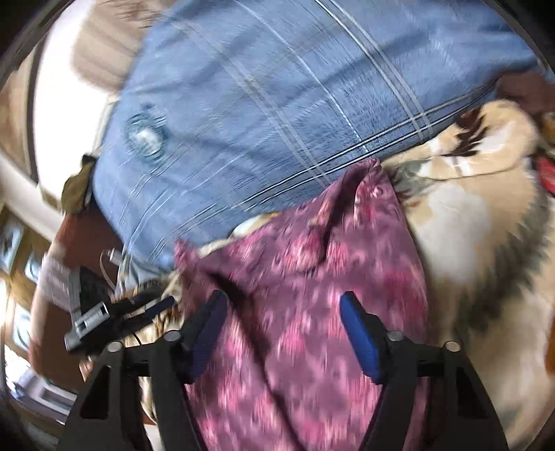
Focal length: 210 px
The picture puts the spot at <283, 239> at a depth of 0.264 meters.
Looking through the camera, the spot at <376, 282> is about 0.163 meters away.
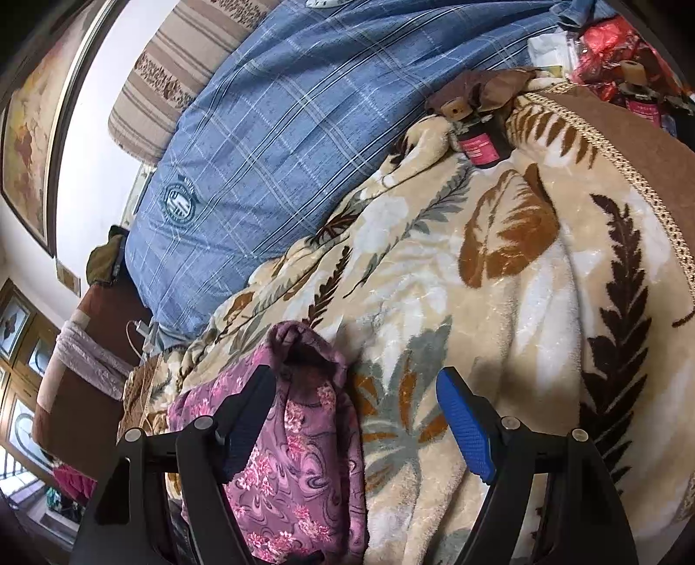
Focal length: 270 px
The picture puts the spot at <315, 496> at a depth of 0.156 meters.
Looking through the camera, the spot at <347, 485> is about 0.170 meters away.
